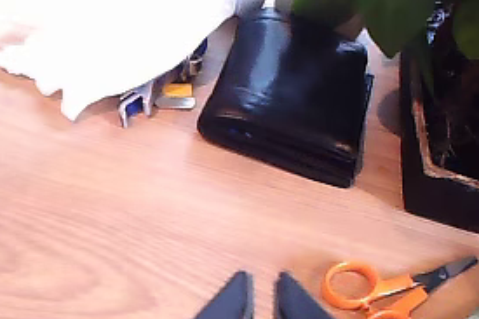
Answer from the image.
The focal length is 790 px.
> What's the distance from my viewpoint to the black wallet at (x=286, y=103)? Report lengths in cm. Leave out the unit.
45.4
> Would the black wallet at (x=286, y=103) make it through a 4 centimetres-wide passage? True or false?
False
